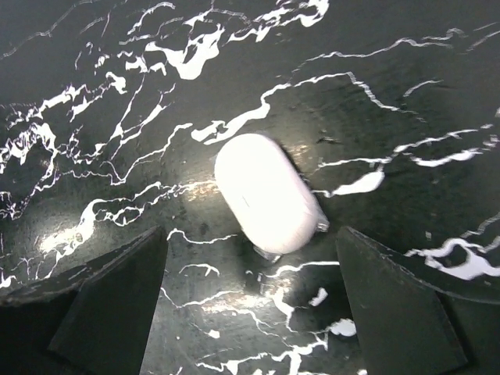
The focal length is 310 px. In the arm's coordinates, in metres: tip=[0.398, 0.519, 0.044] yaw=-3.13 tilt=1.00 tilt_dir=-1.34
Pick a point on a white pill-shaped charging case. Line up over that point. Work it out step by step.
White pill-shaped charging case: pixel (275, 207)
Spot straight below the gripper: (256, 229)
Gap right in the image ≈ 0.011 m
Gap up in the image ≈ 0.012 m
Image right, in the arm's axes = (cos(yaw), sin(yaw)) = (cos(-3.13), sin(-3.13)) = (-1.000, -0.012)
Image up, in the arm's axes = (-sin(yaw), cos(yaw)) = (0.012, -1.000)
Move = gap right * image right + gap up * image up = 0.011 * (-1.000, -0.012) + 0.012 * (0.012, -1.000) = (-0.011, -0.012) m
New position = tip + move = (0.398, 0.519) + (-0.011, -0.012) = (0.387, 0.507) m
Distance to move = sqrt((-0.011)^2 + (-0.012)^2) = 0.016 m
Already lined up (within 0.02 m)? 0.016 < 0.02, so yes
